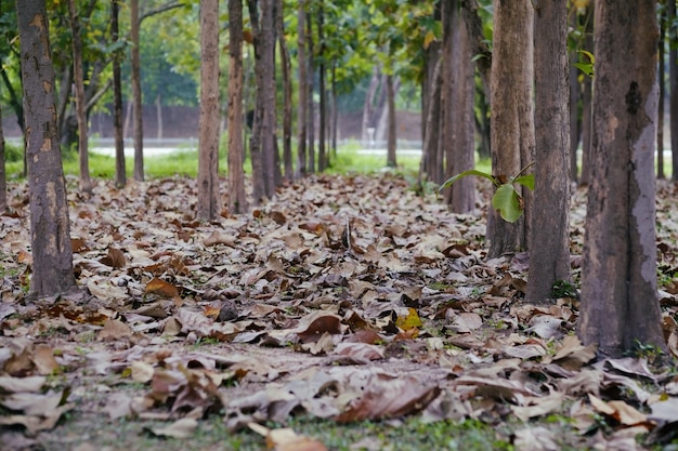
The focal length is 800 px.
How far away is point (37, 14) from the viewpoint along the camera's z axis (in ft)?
14.9

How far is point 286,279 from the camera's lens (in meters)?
5.29

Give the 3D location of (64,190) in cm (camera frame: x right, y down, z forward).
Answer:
(-162, -20, 471)

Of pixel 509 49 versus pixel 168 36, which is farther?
pixel 168 36

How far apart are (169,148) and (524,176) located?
4136 cm

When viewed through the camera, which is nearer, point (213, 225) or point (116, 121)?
point (213, 225)

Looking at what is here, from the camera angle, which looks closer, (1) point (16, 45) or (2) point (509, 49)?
(2) point (509, 49)

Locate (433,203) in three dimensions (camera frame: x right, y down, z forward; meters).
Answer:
(1.43, -0.33, 12.00)

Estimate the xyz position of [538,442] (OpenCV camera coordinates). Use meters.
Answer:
(0.68, 0.74, 2.72)

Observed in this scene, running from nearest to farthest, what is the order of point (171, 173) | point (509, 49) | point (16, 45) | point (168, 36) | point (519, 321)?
point (519, 321) → point (509, 49) → point (16, 45) → point (171, 173) → point (168, 36)

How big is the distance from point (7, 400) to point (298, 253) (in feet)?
11.9

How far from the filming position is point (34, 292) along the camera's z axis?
4645 mm

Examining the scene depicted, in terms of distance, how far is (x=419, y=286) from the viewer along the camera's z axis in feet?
17.2

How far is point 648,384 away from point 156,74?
52.0 m

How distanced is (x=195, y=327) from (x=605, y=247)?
201 cm

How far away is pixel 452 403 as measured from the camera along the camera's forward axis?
2.94 metres

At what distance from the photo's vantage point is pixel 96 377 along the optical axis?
318cm

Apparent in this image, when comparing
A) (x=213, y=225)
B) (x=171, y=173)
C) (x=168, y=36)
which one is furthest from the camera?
(x=168, y=36)

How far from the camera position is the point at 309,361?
354cm

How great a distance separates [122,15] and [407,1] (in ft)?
43.1

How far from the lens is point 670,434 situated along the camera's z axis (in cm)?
275

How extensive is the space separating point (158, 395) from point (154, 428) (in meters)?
0.23

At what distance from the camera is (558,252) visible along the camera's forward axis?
4.71 meters
